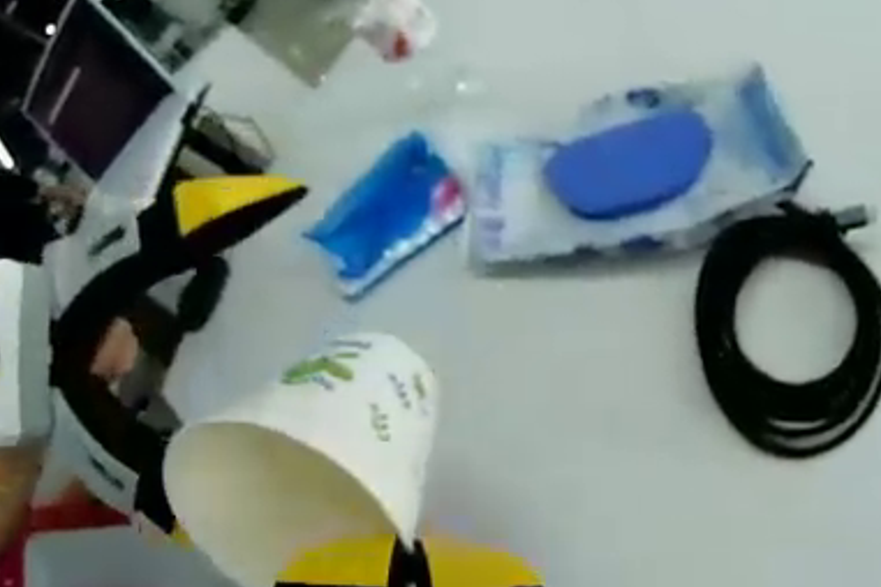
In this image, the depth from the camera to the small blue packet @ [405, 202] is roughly 373 mm.
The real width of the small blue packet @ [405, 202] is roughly 72 mm.
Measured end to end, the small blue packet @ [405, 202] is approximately 117 mm.
